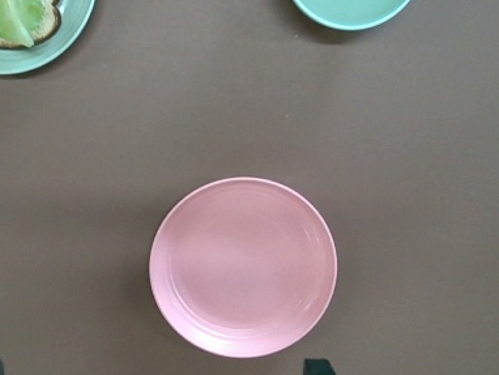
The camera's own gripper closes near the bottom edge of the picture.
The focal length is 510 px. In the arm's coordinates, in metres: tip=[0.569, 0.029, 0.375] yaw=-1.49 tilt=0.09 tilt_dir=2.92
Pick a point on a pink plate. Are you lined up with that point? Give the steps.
Pink plate: pixel (242, 252)
Where the gripper would land: (187, 174)
Offset right in the image ≈ 0.059 m
Offset up in the image ≈ -0.088 m
Image right, in the arm's axes = (cos(yaw), sin(yaw)) = (cos(-1.49), sin(-1.49)) = (0.081, -0.997)
Image up, in the arm's axes = (-sin(yaw), cos(yaw)) = (0.997, 0.081)
Move = offset right * image right + offset up * image up = 0.059 * (0.081, -0.997) + (-0.088) * (0.997, 0.081) = (-0.083, -0.066) m
Goal = tip + move = (0.569, 0.029) + (-0.083, -0.066) = (0.486, -0.037) m
Distance to move = sqrt((-0.083)^2 + (-0.066)^2) = 0.106 m
Lined up (within 0.02 m)? 0.106 >= 0.02, so no
